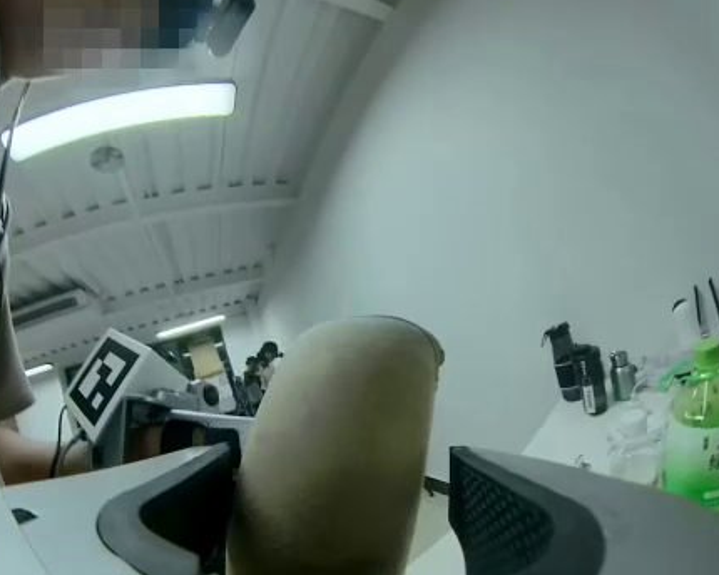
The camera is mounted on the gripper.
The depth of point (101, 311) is 251 cm.
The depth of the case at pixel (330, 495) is 7 cm.
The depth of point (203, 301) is 424 cm.
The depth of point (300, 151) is 209 cm.
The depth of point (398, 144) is 129 cm.
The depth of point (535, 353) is 90 cm.
